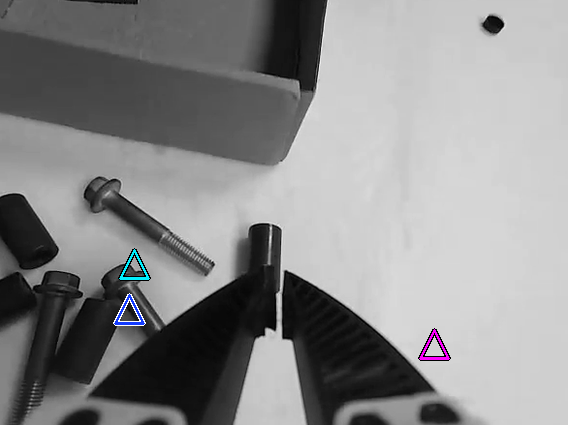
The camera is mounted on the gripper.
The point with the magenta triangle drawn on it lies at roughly 9.2 inches from the camera.
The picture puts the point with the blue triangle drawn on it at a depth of 8.1 inches.
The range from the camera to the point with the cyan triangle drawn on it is 8.8 inches.
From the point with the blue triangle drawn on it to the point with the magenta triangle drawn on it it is 6.2 inches.
